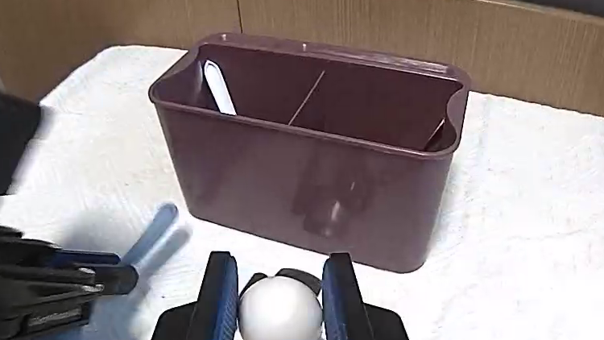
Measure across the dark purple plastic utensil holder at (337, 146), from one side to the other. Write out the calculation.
True size: about 13.2 cm
Edges: (281, 241), (317, 45)
Apparent size = sqrt((317 - 281)^2 + (241 - 45)^2) = 199 px
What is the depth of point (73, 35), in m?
0.640
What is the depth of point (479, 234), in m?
0.323
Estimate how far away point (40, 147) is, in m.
0.437
